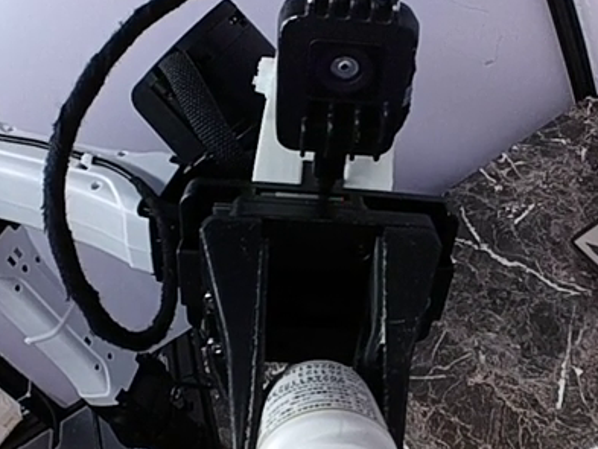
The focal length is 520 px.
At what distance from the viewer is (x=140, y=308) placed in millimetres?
724

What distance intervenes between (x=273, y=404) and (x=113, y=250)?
22.0 centimetres

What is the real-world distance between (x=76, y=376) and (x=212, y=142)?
1.081ft

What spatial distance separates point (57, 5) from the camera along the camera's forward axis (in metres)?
0.533

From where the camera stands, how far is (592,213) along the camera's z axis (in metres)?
0.538

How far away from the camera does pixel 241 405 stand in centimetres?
12.9

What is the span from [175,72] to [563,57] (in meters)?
0.725

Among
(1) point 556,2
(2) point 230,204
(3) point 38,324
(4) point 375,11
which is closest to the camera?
(4) point 375,11

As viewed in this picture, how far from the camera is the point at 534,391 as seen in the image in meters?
0.420

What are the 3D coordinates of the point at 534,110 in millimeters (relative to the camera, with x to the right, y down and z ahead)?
(373, -185, 759)

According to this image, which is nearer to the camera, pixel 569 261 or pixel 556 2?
pixel 569 261

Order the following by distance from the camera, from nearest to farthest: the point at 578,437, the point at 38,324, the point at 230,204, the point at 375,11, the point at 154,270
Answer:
the point at 375,11, the point at 230,204, the point at 154,270, the point at 578,437, the point at 38,324

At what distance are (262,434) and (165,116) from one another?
0.594 ft

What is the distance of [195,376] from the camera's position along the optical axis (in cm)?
65.7

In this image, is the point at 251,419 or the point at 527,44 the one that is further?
the point at 527,44

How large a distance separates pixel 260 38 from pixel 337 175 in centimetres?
9.5

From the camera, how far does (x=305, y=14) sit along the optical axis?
120 millimetres

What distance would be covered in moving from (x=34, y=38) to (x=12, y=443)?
2.162 ft

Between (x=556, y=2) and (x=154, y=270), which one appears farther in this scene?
(x=556, y=2)

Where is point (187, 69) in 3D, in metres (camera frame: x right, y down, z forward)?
(-0.050, -0.069, 0.221)

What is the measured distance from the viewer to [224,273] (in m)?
0.152

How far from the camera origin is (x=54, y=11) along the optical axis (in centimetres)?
53.5

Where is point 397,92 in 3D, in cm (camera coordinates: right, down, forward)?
(2.6, -3.6, 13.6)
